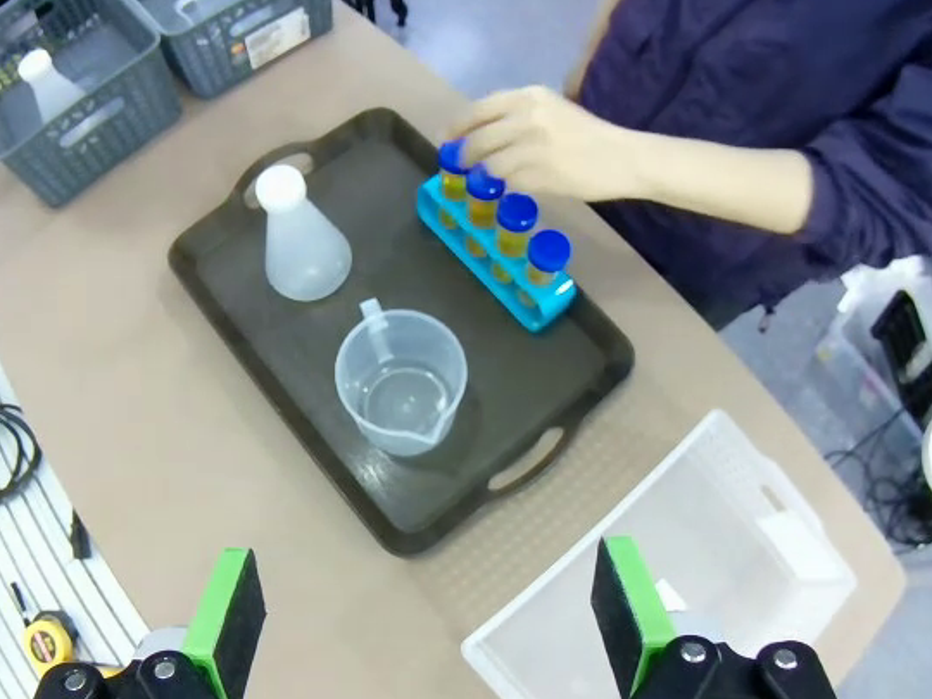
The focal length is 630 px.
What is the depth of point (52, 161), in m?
0.573
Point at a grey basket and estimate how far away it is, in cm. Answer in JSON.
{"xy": [78, 18], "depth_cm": 69.9}
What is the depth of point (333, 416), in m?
0.556
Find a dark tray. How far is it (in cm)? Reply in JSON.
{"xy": [534, 384], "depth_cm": 56.4}
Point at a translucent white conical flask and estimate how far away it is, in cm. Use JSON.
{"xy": [308, 254], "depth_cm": 53.4}
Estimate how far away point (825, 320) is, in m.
1.546
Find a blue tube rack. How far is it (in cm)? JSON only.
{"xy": [549, 299], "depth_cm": 53.0}
